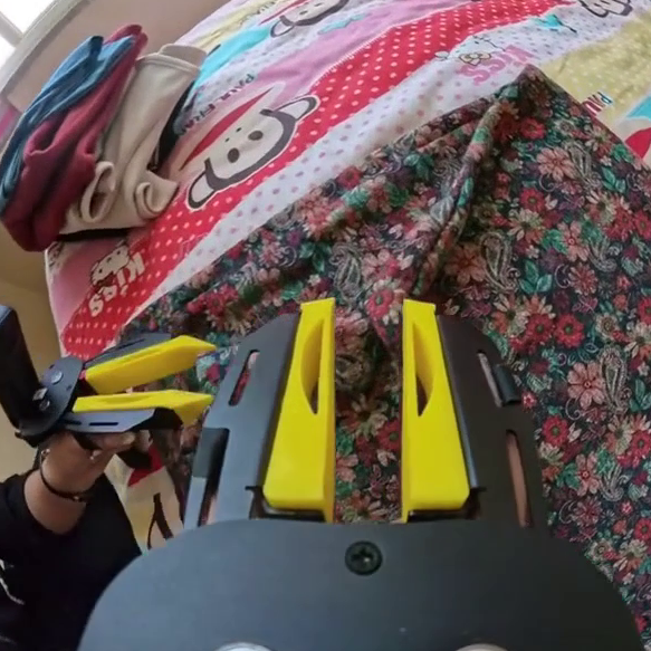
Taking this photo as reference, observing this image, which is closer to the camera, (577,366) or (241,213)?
(577,366)

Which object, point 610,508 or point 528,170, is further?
point 528,170

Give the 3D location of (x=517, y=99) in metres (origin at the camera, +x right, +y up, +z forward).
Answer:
(0.190, 0.231, 0.229)

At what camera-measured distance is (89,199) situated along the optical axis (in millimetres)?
327

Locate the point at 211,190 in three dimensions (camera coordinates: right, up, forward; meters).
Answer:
(-0.156, 0.177, 0.384)

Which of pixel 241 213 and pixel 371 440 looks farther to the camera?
pixel 241 213

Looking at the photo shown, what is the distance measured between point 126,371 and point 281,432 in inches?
8.64

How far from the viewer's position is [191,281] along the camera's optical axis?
0.328 m

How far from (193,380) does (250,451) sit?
0.249 metres

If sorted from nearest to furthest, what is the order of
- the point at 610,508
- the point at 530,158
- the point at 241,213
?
the point at 610,508 → the point at 530,158 → the point at 241,213

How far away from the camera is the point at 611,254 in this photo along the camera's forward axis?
20.2 cm

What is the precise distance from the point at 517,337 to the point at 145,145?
0.532 m

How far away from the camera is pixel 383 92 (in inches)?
12.71

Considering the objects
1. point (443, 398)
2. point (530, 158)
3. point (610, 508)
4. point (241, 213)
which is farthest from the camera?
point (241, 213)

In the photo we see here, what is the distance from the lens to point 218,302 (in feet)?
1.026

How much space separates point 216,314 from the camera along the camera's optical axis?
0.315 metres

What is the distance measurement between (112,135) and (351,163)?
367 millimetres

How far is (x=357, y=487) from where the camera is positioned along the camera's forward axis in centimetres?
22.9

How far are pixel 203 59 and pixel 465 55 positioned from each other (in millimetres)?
409

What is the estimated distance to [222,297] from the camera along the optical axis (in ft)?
1.022

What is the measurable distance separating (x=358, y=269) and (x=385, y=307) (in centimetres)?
7.5

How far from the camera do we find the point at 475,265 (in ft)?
0.802

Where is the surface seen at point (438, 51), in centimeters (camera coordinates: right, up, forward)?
(14.4, 37.6, 31.1)
